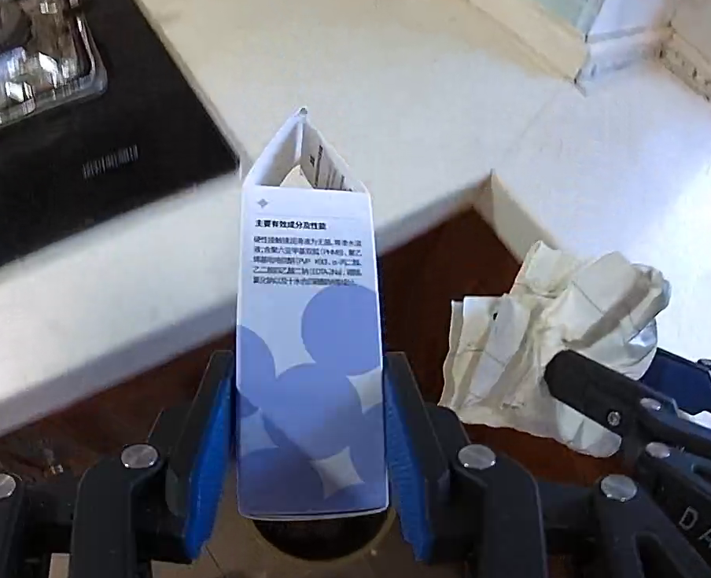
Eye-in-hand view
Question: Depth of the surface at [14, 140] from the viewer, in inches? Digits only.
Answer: 10.4

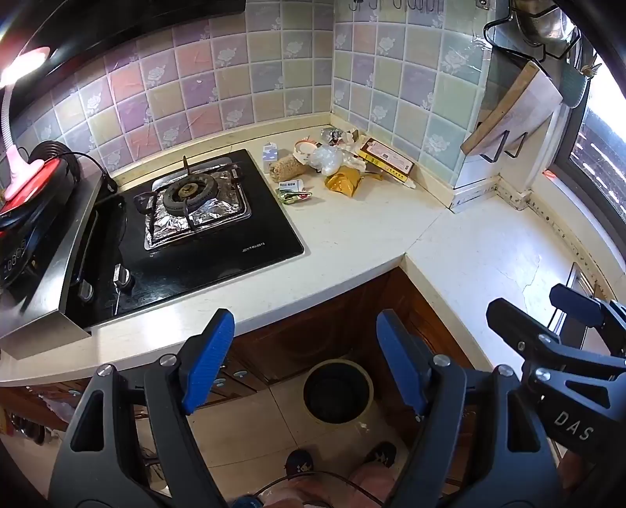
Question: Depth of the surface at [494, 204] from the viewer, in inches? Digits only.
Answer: 20.0

